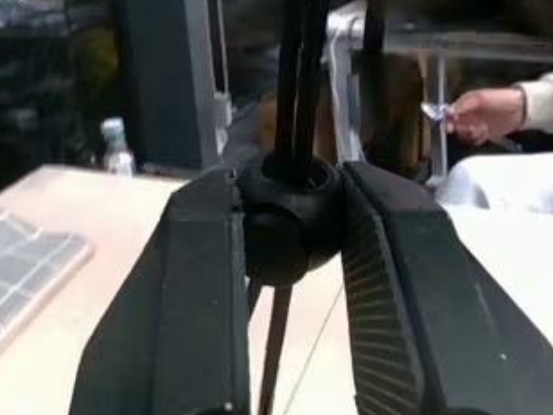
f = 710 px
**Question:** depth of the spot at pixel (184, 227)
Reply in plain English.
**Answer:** The estimated depth of the spot at pixel (184, 227) from the camera is 0.082 m.

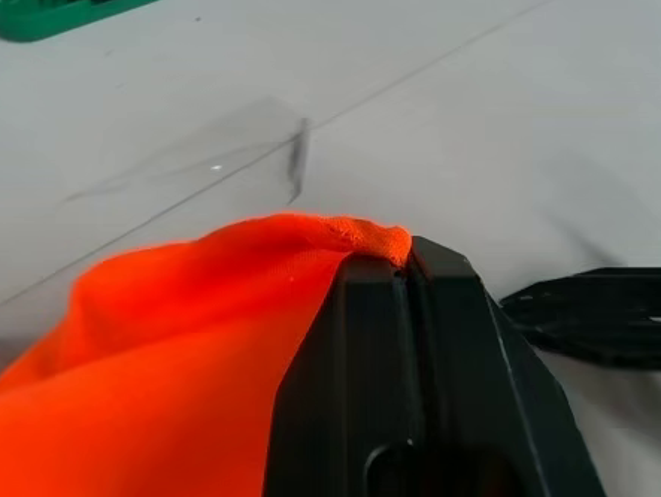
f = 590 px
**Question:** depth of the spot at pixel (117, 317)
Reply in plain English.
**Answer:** The estimated depth of the spot at pixel (117, 317) from the camera is 0.136 m.

